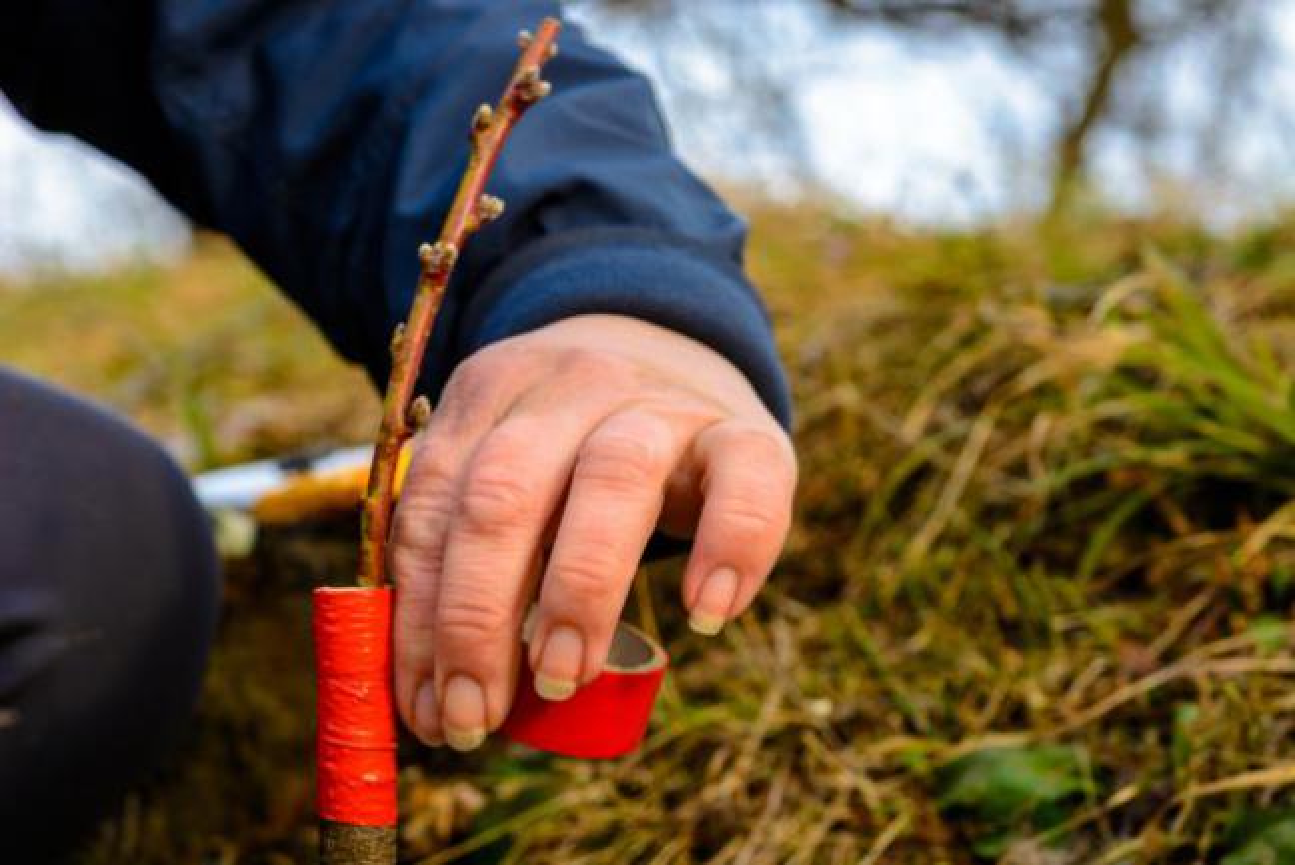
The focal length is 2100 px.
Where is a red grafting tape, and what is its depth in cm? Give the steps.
Location: (354, 706)
Edge pixels: (350, 590), (358, 824)
Apparent size = √((358 - 350)² + (824 - 590)²) = 234 px
Real size ≈ 5.1 cm
Distance = focal length × real size / apparent size = 2100 × 5.1 / 234 = 45.8 cm
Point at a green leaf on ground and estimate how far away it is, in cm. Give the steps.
Location: (1012, 792)
Edge pixels: (942, 810), (1088, 774)
Apparent size = √((1088 - 942)² + (810 - 774)²) = 150 px
Real size ≈ 4.6 cm
Distance = focal length × real size / apparent size = 2100 × 4.6 / 150 = 64.4 cm
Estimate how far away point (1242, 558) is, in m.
0.702
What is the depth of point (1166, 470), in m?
0.773
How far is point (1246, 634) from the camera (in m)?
0.671
